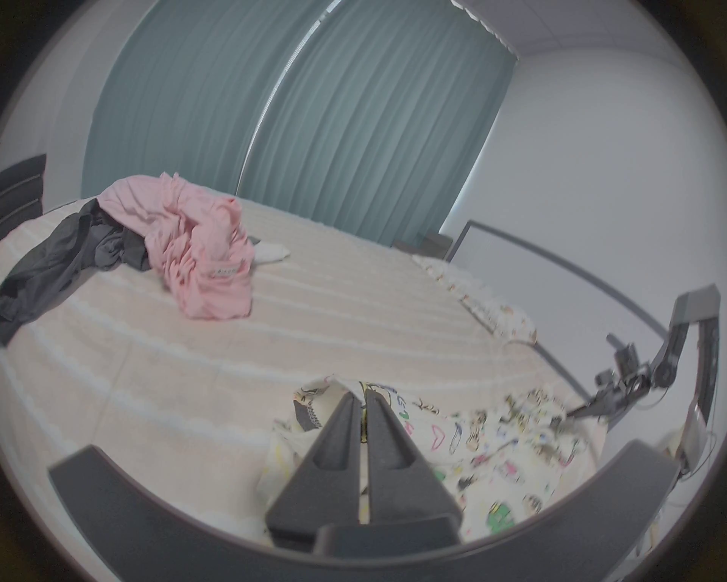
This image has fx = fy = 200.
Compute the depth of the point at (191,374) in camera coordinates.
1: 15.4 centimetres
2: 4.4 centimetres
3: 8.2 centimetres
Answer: 1
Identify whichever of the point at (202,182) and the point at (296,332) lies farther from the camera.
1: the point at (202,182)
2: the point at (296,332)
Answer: 1
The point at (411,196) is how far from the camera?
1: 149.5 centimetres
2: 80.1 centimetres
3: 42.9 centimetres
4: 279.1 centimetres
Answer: 1
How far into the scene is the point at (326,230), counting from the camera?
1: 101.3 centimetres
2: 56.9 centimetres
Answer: 1
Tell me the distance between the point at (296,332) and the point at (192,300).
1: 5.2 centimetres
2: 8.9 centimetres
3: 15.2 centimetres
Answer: 3
